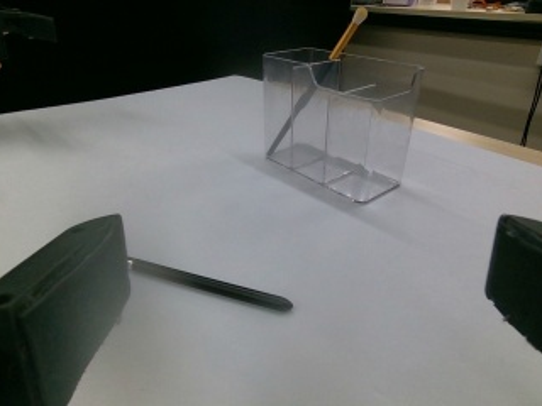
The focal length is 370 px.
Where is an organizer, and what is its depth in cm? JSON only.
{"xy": [339, 104], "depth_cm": 27.7}
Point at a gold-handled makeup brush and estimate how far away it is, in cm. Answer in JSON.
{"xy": [341, 46], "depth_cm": 32.7}
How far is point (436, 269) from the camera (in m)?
0.23
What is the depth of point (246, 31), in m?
1.12
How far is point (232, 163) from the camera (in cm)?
36.9
